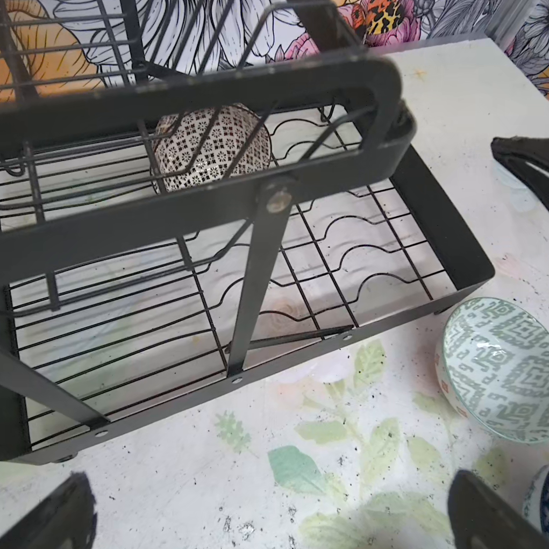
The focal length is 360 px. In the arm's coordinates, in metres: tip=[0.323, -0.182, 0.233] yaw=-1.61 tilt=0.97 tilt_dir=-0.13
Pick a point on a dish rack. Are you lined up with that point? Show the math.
Dish rack: at (119, 297)
Where the gripper would land if lowered straight down: (229, 499)
Error right in the picture ≈ -0.110 m
Error up in the picture ≈ 0.155 m
Picture right, in the arm's axes = (cos(yaw), sin(yaw)) = (cos(-1.61), sin(-1.61)) = (-0.039, -0.999)
Picture up, in the arm's axes = (-sin(yaw), cos(yaw)) = (0.999, -0.039)
Move = error right · picture right + error up · picture up = -0.110 · (-0.039, -0.999) + 0.155 · (0.999, -0.039) = (0.159, 0.104) m
Goal = tip + move = (0.323, -0.182) + (0.159, 0.104) = (0.482, -0.078) m
Length of the move = √(0.159² + 0.104²) = 0.190 m
Lined up (within 0.02 m)? 0.190 ≥ 0.02, so no
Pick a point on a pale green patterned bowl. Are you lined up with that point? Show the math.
Pale green patterned bowl: at (503, 371)
Where the gripper would land if lowered straight down: (229, 499)
Error right in the picture ≈ 0.263 m
Error up in the picture ≈ 0.102 m
Picture right, in the arm's axes = (cos(yaw), sin(yaw)) = (cos(-1.61), sin(-1.61)) = (-0.039, -0.999)
Picture up, in the arm's axes = (-sin(yaw), cos(yaw)) = (0.999, -0.039)
Move = error right · picture right + error up · picture up = 0.263 · (-0.039, -0.999) + 0.102 · (0.999, -0.039) = (0.092, -0.267) m
Goal = tip + move = (0.323, -0.182) + (0.092, -0.267) = (0.415, -0.449) m
Length of the move = √(0.092² + (-0.267)²) = 0.282 m
Lined up (within 0.02 m)? 0.282 ≥ 0.02, so no
